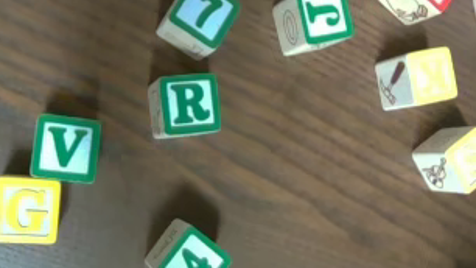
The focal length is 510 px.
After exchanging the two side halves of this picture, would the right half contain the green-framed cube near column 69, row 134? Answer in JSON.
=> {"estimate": "yes"}
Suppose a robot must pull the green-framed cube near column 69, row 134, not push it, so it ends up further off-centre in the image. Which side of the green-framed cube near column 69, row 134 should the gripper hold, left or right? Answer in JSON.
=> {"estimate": "left"}
